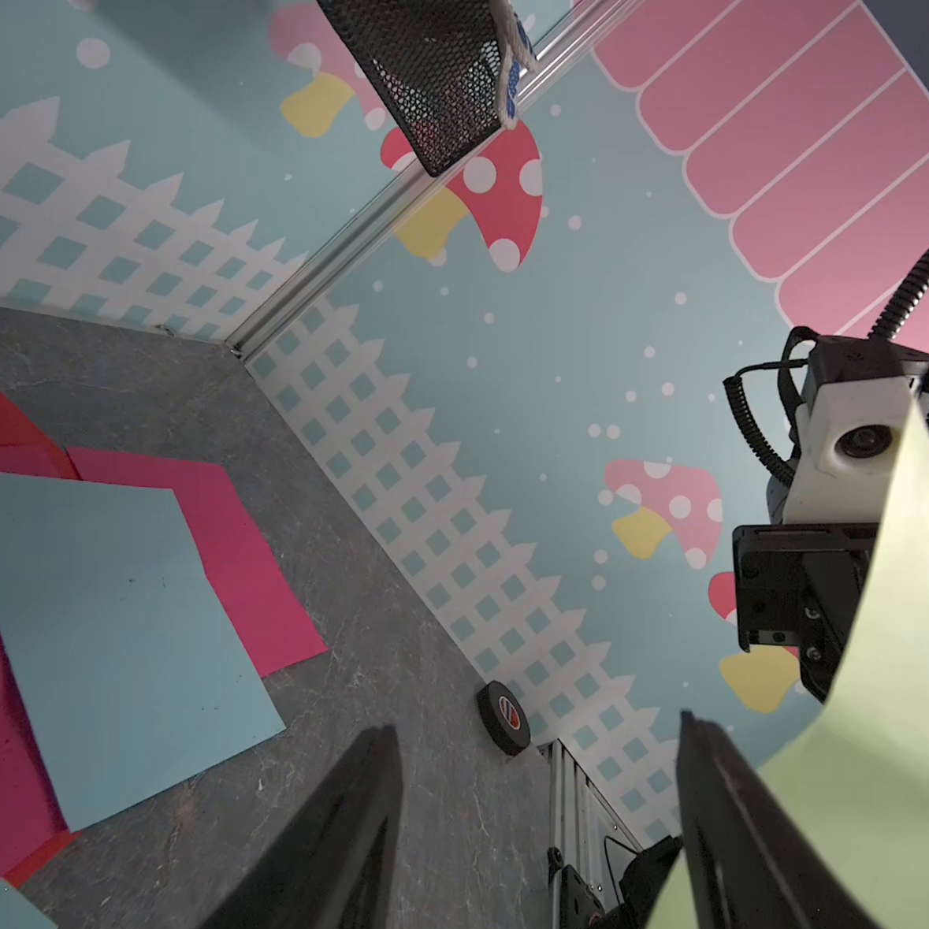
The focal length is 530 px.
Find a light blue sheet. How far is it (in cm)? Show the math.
Location: (142, 691)
Endpoints: (43, 478), (178, 781)
Size in the image = √((178 - 43)² + (781 - 478)²) = 332 px
Physical size ≈ 20.8 cm
Distance from the camera = focal length · physical size / size in the image = 530 · 20.8 / 332 = 33.2 cm
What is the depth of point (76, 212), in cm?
44.9
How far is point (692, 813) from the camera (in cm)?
8.8
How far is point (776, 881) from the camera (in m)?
0.06
